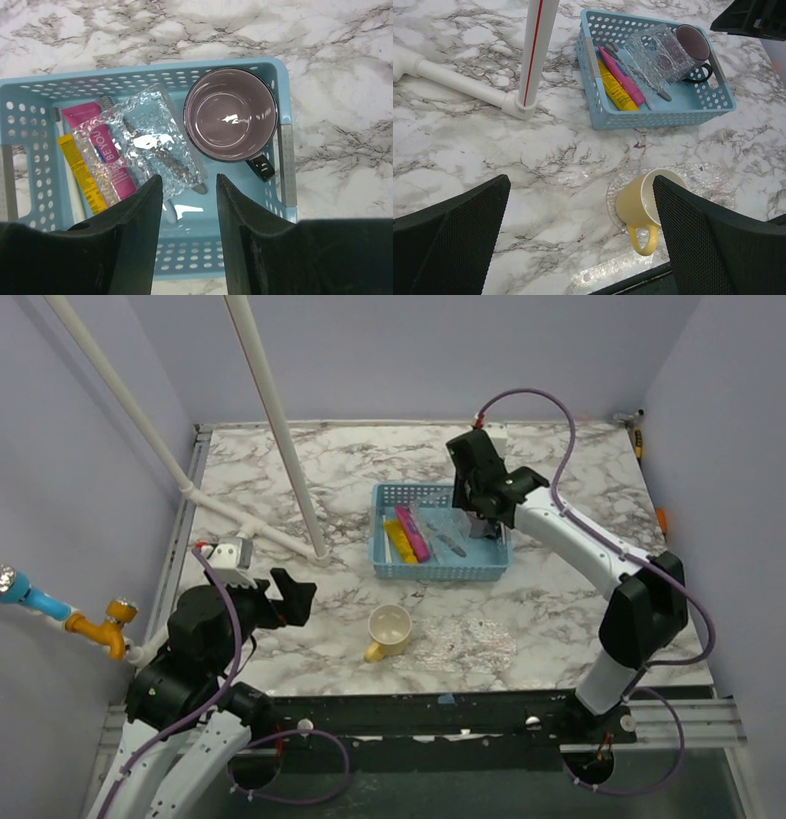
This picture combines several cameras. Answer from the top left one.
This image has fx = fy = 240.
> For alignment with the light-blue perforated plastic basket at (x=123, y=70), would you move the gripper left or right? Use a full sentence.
Relative to the end effector, the light-blue perforated plastic basket at (x=123, y=70) falls on the left.
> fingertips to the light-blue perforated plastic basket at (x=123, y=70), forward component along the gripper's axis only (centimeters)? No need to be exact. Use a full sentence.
Along the tool axis, the light-blue perforated plastic basket at (x=123, y=70) sits beyond the tool tip by 13 cm.
